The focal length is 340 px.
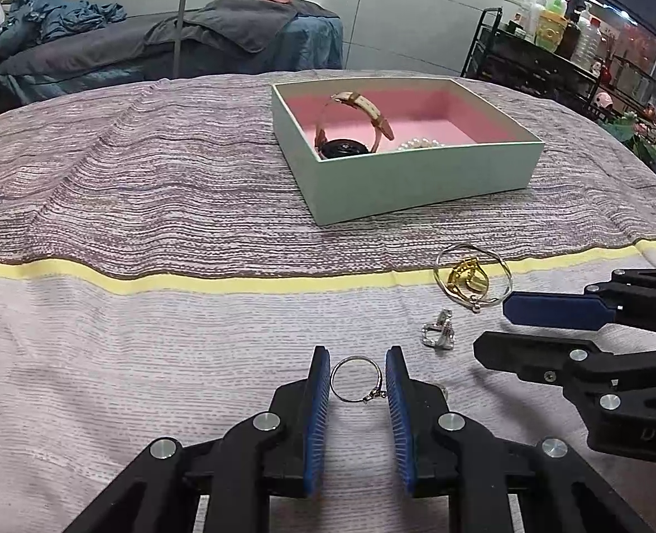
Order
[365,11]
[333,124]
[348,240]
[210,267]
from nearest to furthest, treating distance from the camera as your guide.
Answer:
1. [210,267]
2. [348,240]
3. [333,124]
4. [365,11]

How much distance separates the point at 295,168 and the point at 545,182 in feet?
0.779

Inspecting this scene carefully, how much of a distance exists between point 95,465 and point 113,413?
2.4cm

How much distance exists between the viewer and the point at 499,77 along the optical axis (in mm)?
760

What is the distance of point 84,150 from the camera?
0.829 feet

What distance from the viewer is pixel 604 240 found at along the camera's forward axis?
22.1 cm

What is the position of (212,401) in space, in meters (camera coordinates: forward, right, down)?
(0.126, -0.047, 0.054)

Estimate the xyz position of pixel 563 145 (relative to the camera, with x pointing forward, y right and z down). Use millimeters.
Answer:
(341, 295, -155)

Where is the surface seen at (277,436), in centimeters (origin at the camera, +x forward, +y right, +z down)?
(7.6, -1.3, 4.1)

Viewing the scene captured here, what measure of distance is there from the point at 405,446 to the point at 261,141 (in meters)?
0.281

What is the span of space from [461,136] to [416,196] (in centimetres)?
15.1

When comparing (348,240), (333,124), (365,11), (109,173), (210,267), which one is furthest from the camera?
(365,11)

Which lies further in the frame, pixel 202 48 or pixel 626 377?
pixel 202 48

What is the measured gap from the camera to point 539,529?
0.046 metres

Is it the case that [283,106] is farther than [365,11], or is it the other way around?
[365,11]

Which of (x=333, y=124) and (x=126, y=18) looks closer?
(x=333, y=124)

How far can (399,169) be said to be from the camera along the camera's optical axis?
0.205 metres

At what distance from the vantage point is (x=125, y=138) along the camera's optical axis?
0.901 feet

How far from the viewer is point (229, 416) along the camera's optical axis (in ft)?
0.395

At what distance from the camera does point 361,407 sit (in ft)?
0.442

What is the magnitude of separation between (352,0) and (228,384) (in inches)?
58.05

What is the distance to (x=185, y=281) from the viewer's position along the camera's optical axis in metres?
0.176

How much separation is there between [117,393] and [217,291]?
0.076 metres
